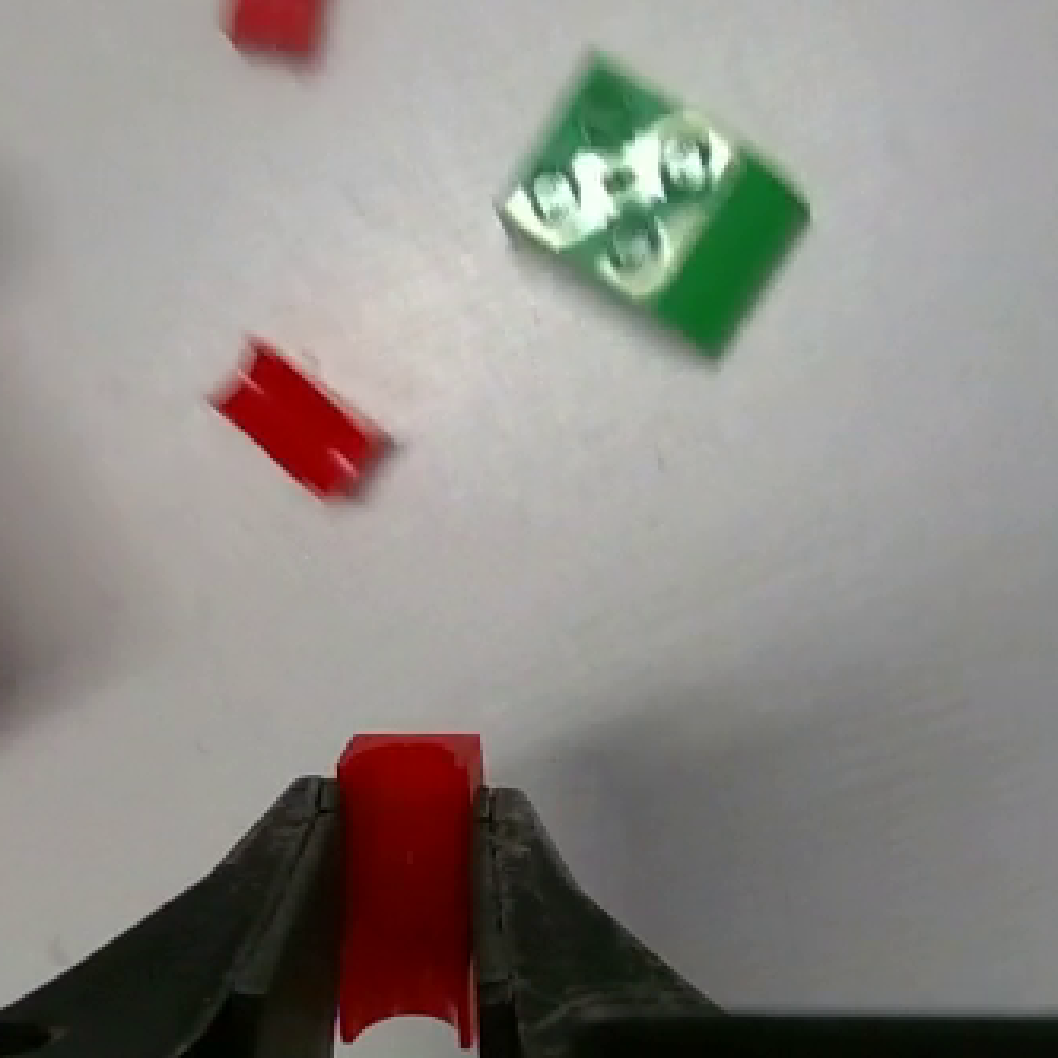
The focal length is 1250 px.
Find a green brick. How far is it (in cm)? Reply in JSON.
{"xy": [640, 192], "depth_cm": 21.5}
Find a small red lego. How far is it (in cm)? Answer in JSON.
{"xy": [271, 17], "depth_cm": 23.1}
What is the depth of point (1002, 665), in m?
0.24
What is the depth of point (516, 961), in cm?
9.0
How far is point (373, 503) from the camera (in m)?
0.25
